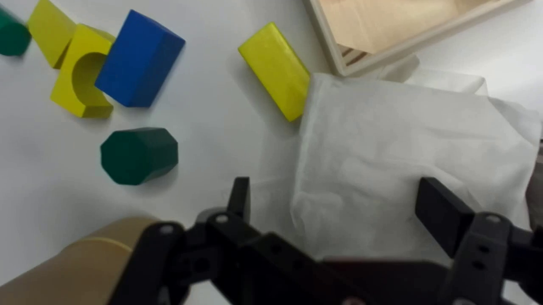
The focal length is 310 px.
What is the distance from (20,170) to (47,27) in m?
0.129

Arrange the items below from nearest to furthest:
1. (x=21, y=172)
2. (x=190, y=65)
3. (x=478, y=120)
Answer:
(x=478, y=120) < (x=190, y=65) < (x=21, y=172)

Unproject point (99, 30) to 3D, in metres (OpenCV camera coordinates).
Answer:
(-0.129, -0.091, 0.230)

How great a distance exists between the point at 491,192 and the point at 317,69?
0.432 feet

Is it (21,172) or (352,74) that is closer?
(352,74)

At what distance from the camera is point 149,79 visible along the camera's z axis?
0.729ft

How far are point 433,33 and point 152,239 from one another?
6.04 inches

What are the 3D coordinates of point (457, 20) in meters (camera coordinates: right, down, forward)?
(0.087, -0.063, 0.148)

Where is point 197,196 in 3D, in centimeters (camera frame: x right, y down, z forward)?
(-6.2, 3.5, 25.4)

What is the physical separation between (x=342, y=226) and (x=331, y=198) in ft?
0.055

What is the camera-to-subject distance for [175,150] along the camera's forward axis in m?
0.245

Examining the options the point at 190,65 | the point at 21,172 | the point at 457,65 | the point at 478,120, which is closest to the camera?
the point at 478,120

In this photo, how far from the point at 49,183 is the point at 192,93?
0.512 ft

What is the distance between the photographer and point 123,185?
263mm

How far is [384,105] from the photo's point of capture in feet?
0.531

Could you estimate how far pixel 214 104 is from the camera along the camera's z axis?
0.788ft

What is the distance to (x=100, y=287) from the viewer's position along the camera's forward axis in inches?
7.17

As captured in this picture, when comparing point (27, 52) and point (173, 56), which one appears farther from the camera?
point (27, 52)

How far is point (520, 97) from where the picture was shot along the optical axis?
0.210m

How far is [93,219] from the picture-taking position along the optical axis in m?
0.272

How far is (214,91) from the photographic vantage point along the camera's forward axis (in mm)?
239

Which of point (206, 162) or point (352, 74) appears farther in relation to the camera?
point (206, 162)

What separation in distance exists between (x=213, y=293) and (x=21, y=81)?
9.56 inches
